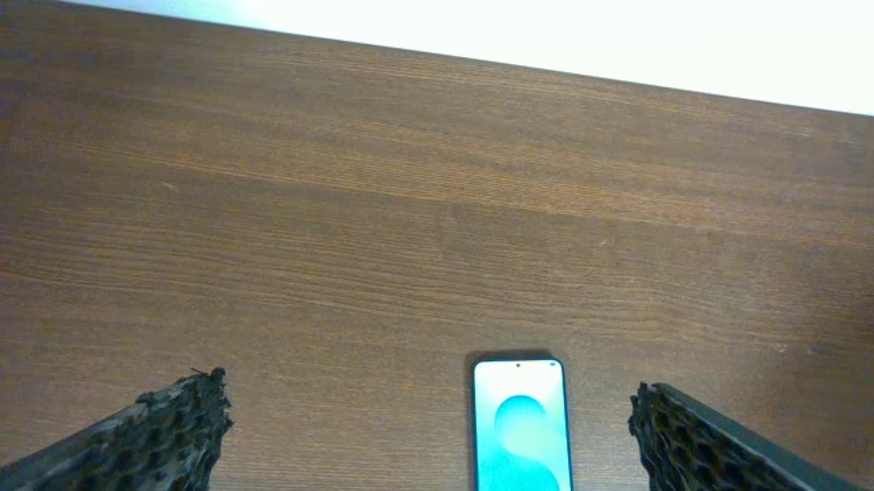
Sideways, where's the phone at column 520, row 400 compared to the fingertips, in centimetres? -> 6.6 centimetres to the right
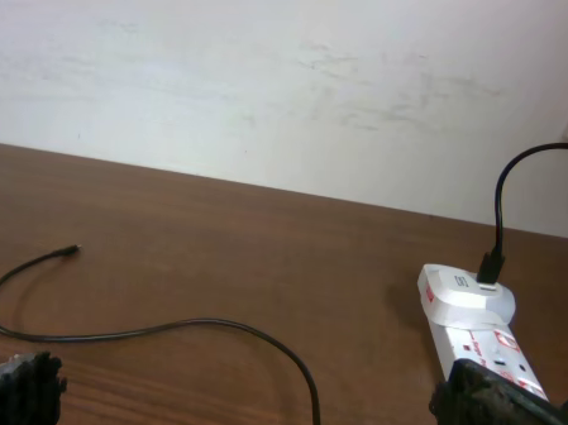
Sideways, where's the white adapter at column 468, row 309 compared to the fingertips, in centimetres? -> 17.7 centimetres to the right
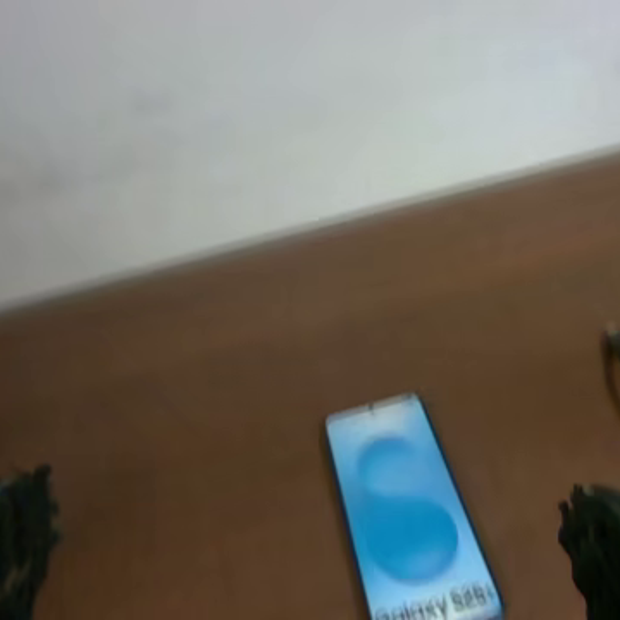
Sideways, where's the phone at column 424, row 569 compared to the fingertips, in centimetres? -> 6.2 centimetres to the right
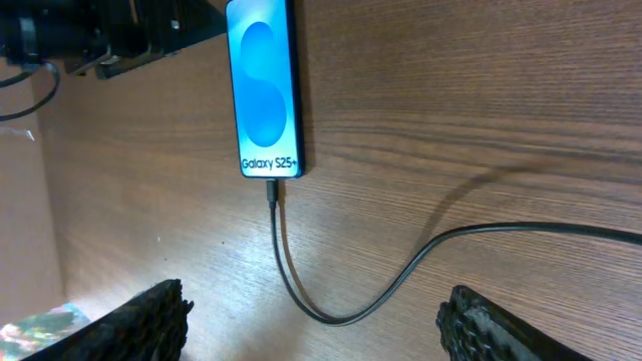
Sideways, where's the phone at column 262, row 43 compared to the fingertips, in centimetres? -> 4.8 centimetres to the left
